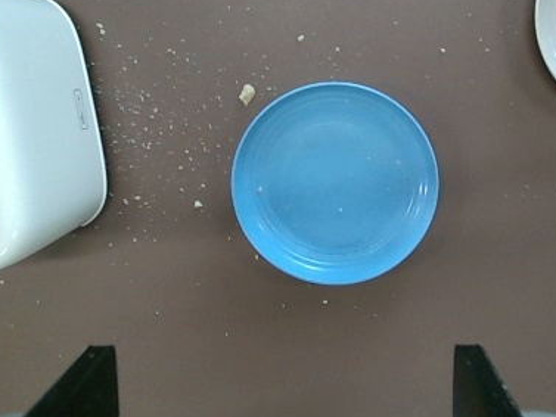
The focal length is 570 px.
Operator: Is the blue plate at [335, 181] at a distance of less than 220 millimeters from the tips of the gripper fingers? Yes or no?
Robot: no
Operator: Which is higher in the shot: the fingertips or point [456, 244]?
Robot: point [456, 244]
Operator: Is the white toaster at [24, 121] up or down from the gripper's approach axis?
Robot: up
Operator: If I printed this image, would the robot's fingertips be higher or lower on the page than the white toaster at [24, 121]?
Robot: lower
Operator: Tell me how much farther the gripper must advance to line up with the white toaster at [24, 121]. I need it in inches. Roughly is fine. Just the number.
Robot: 11
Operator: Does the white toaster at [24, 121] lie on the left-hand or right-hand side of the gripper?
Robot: left
